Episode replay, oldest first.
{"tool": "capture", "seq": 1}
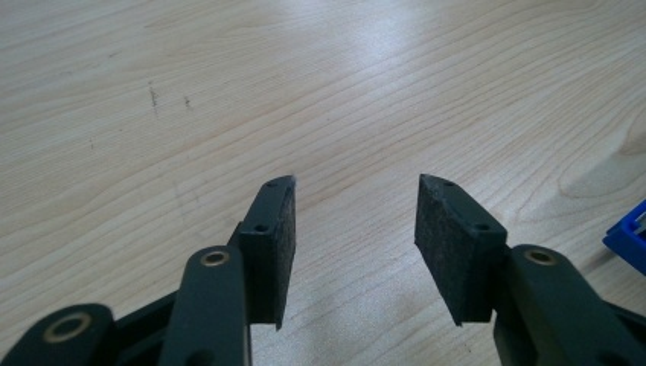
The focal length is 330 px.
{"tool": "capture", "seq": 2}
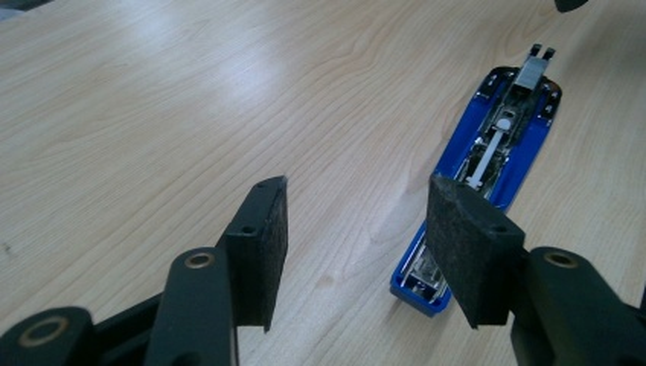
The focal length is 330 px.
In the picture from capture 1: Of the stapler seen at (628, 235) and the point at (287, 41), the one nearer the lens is the stapler seen at (628, 235).
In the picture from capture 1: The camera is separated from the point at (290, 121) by 200 mm.
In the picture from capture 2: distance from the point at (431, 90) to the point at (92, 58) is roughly 317 mm
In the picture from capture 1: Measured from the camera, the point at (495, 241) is 71 mm away.
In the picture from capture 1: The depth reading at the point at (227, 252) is 72 mm.
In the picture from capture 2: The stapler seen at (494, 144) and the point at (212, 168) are 183 mm apart.
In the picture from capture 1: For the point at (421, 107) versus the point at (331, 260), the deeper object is the point at (421, 107).
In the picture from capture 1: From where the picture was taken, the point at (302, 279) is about 145 mm away.
